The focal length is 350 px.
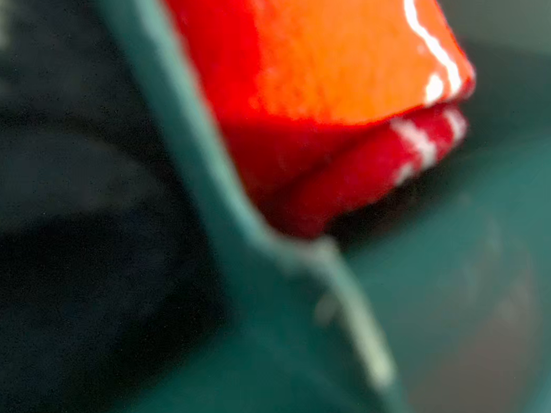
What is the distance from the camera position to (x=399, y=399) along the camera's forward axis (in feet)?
0.182

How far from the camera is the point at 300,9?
6.0 centimetres

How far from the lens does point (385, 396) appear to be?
0.056m

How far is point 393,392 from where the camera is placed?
5.6 cm
